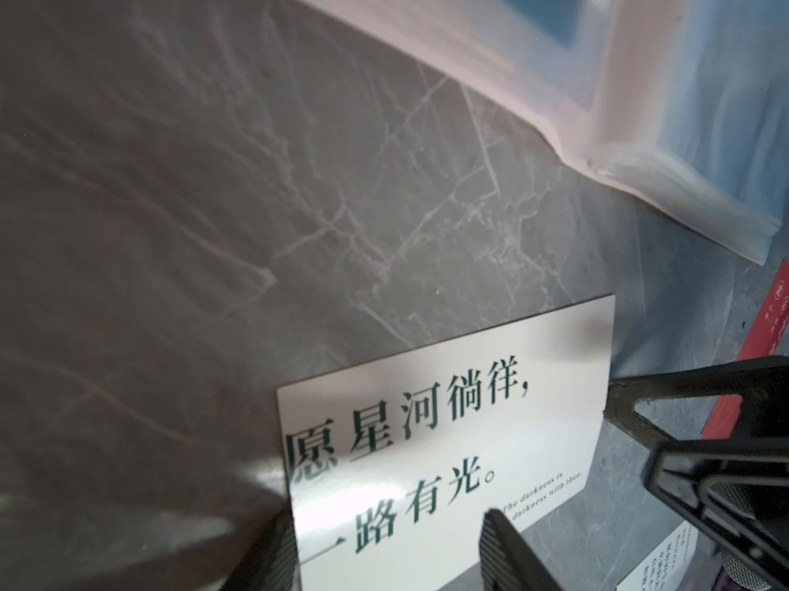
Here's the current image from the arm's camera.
- Hey, is the red card at x=776, y=312 within 30 inches of your fingertips right now? Answer yes or no.
- yes
- Determine if the white card at x=465, y=422 is positioned left of the end effector. Answer yes or no.
- no
- Checking: how far is the white card at x=465, y=422 from my camera right now?
- 4.9 inches
